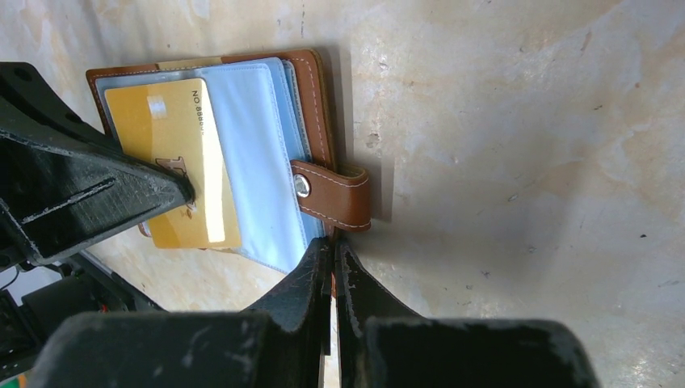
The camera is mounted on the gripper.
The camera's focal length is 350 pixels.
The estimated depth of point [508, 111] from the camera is 9.5 centimeters.
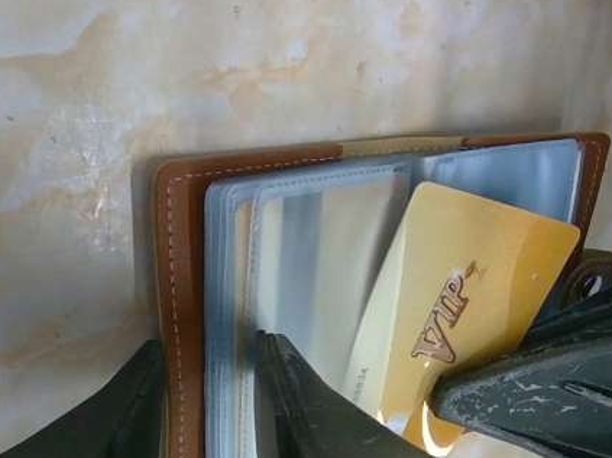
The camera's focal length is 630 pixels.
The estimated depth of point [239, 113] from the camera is 15.1 centimeters.
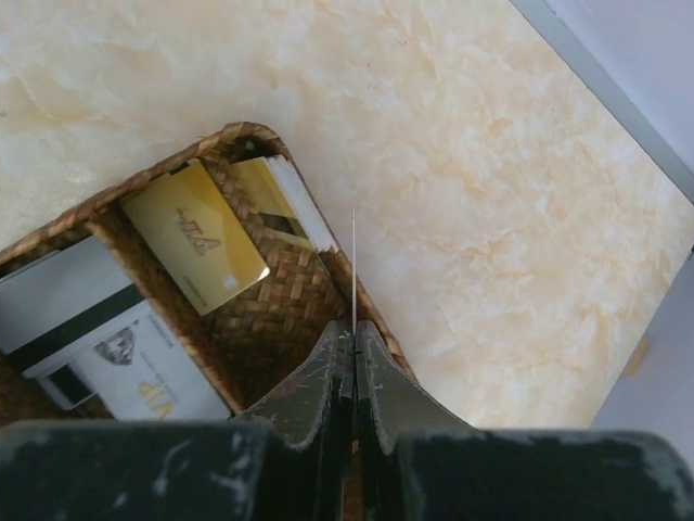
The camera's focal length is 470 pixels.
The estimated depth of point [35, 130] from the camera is 26.8 centimeters.
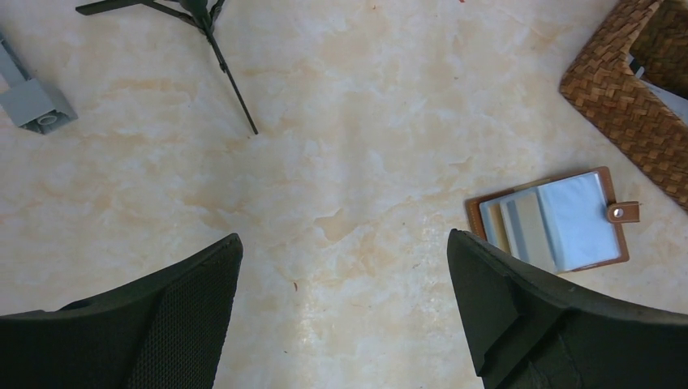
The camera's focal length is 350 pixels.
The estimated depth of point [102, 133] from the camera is 31.4 centimeters.
